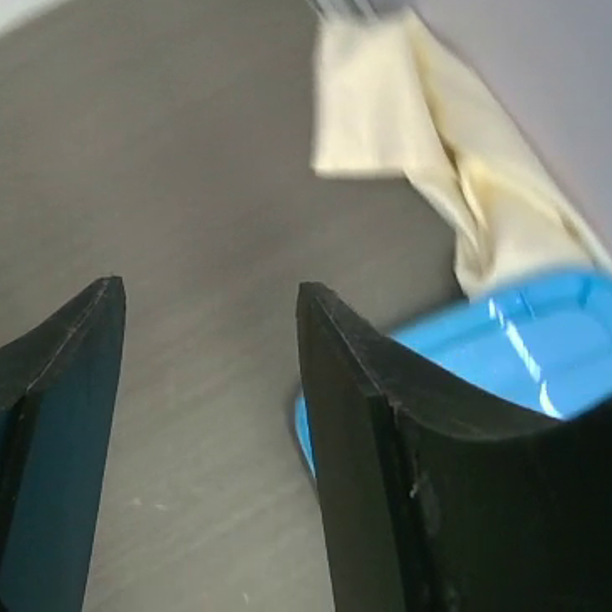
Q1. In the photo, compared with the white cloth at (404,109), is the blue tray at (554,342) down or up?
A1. down

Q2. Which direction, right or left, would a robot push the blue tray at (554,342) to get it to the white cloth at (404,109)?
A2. left

